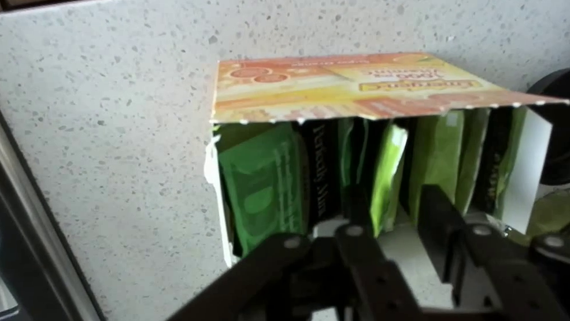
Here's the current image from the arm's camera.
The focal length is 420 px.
Euclidean the point at [184, 135]–the point at [117, 246] (cm): 10.0
nearer item, the point at [362, 22] vs the point at [117, 246]: point at [362, 22]
camera-to-point at [141, 140] distance (cm): 28.3
the point at [478, 66] → the point at [362, 22] length (cm): 9.1
